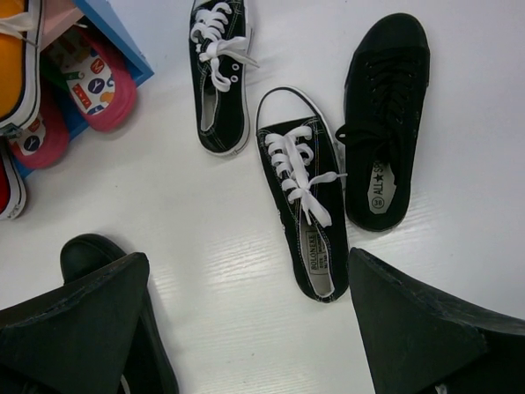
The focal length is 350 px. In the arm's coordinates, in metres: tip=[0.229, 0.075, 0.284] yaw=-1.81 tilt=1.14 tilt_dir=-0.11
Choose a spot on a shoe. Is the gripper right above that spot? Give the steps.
Shoe: at (387, 81)
Where the gripper would land: (309, 282)
Offset right in the image ≈ 0.090 m
Offset up in the image ≈ 0.205 m
Image right, in the arm's axes = (cos(yaw), sin(yaw)) = (cos(-1.81), sin(-1.81)) = (-0.237, -0.972)
Image up, in the arm's axes = (-sin(yaw), cos(yaw)) = (0.972, -0.237)
Move = offset right × image right + offset up × image up = 0.090 × (-0.237, -0.972) + 0.205 × (0.972, -0.237) = (0.178, -0.136) m
Target = tip + move = (0.229, 0.075) + (0.178, -0.136) = (0.407, -0.061) m
Length of the move = √(0.178² + (-0.136)²) = 0.224 m
Lined up (within 0.02 m)? 0.224 ≥ 0.02, so no
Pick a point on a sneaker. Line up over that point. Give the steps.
Sneaker: at (220, 30)
Where the gripper would land: (309, 282)
Offset right in the image ≈ -0.093 m
Offset up in the image ≈ 0.303 m
Image right, in the arm's axes = (cos(yaw), sin(yaw)) = (cos(-1.81), sin(-1.81)) = (-0.237, -0.972)
Image up, in the arm's axes = (-sin(yaw), cos(yaw)) = (0.972, -0.237)
Move = offset right × image right + offset up × image up = -0.093 × (-0.237, -0.972) + 0.303 × (0.972, -0.237) = (0.317, 0.019) m
Target = tip + move = (0.229, 0.075) + (0.317, 0.019) = (0.546, 0.094) m
Length of the move = √(0.317² + 0.019²) = 0.318 m
Lined up already (within 0.02 m)? 0.318 ≥ 0.02, so no
